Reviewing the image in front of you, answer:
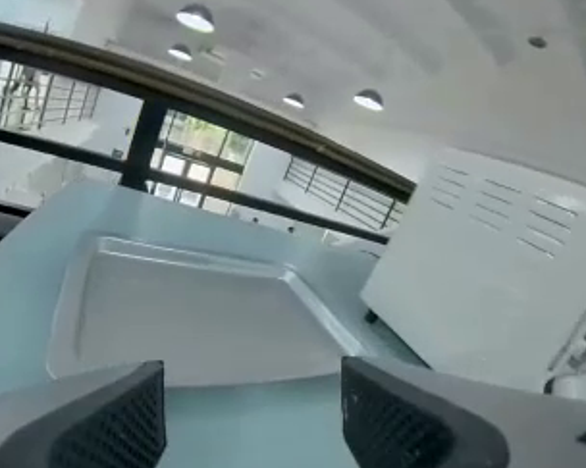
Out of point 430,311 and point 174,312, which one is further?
point 430,311

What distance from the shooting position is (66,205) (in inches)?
14.02

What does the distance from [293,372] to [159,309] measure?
141mm

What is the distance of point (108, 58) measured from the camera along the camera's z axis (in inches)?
18.77

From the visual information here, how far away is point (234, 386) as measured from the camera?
217mm

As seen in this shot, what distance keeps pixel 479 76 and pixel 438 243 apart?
5193 millimetres

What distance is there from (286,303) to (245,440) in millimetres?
209

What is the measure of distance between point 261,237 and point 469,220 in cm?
38.2

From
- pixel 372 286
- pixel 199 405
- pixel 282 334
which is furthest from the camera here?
pixel 372 286

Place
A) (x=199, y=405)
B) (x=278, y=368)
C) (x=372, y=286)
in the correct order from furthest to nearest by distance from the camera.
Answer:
1. (x=372, y=286)
2. (x=278, y=368)
3. (x=199, y=405)

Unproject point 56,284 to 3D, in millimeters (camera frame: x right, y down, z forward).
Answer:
(-216, 49, 219)

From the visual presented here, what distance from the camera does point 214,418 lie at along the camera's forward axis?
18.1cm

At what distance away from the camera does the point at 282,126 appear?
27.97 inches

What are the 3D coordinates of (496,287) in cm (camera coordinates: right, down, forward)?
(22.0, 5.9, 28.6)

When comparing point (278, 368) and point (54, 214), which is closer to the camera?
point (278, 368)

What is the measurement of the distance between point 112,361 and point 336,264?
492mm

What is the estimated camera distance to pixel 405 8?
3287 millimetres

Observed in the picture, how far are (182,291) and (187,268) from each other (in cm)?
5.5

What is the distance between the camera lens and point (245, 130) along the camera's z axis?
68.5 cm

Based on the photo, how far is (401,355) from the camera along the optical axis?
1.212 ft

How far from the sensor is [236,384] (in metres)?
0.219

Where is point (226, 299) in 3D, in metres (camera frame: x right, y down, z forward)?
(-0.076, 0.076, 0.327)

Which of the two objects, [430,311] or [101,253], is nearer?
[101,253]
